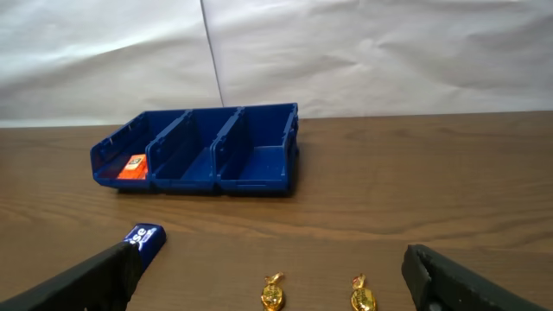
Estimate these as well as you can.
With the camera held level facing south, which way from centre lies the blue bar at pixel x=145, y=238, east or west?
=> East
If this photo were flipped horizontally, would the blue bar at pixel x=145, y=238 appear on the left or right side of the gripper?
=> Right
